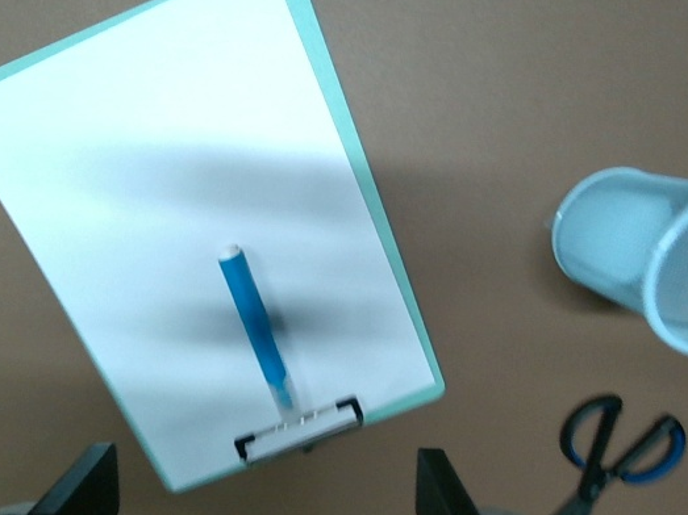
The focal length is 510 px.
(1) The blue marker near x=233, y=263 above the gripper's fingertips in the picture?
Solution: yes
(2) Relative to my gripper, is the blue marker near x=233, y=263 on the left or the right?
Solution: left
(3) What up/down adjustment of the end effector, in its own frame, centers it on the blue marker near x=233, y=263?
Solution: up: 0.049 m
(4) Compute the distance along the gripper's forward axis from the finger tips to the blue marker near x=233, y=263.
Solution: 0.167 m
